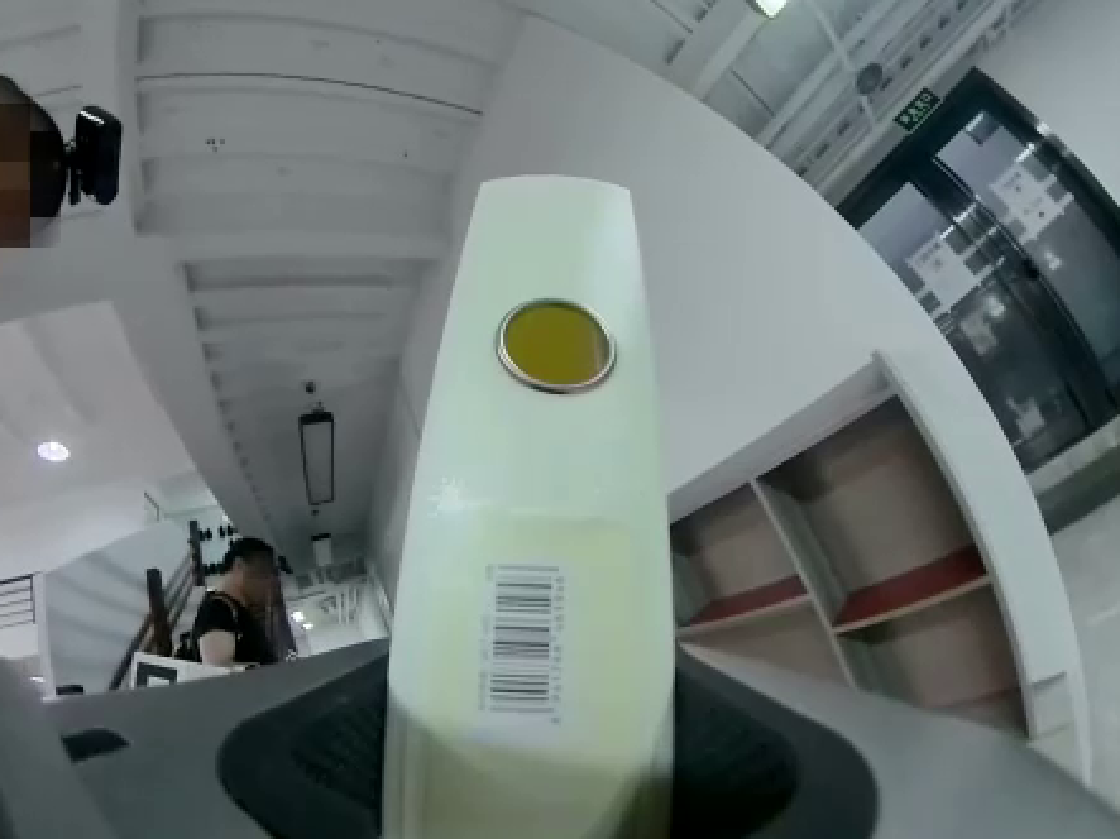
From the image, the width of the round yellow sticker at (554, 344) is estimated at 31 mm.
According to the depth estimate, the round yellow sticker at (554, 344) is 100 mm from the camera.
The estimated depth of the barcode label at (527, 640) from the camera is 74 mm.
